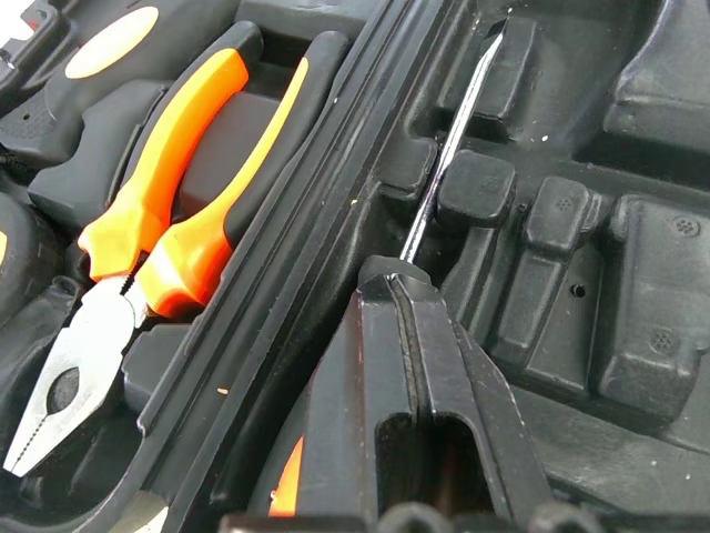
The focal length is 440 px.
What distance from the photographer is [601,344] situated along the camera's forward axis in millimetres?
96

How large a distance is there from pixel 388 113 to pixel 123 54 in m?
0.09

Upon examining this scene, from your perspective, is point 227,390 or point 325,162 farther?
point 325,162

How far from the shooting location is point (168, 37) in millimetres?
141

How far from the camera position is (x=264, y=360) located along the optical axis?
94 mm

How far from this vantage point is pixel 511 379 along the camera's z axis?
102mm

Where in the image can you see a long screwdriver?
[449,146]

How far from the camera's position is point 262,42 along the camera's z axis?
0.15m

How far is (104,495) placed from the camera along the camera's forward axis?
0.10 meters

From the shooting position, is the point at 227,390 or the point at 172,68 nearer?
the point at 227,390

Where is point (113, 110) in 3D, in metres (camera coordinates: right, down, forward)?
(-0.074, -0.048, 0.132)

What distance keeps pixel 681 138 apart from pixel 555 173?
30 millimetres

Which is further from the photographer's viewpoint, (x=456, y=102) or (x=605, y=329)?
(x=456, y=102)

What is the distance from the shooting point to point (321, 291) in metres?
0.10

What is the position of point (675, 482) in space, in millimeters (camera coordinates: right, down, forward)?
(64, 44, 88)

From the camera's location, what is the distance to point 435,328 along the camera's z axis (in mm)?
71

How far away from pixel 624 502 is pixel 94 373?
120 mm

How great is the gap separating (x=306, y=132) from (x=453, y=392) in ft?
0.28
